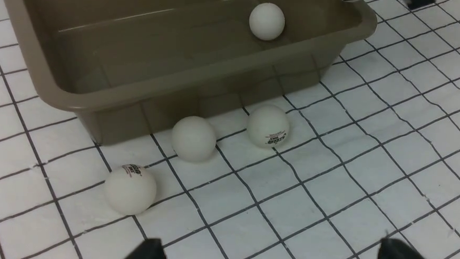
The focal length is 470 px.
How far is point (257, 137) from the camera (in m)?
0.429
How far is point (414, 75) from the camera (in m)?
0.552
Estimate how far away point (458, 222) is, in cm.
42.9
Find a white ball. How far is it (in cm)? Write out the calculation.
Location: (130, 186)
Endpoints: (107, 201), (153, 178)
Size in the image = √((153 - 107)² + (201 - 178)²) = 51 px
Physical size ≈ 3.9 cm
Depth = focal length · physical size / size in the image = 470 · 3.9 / 51 = 35.9 cm
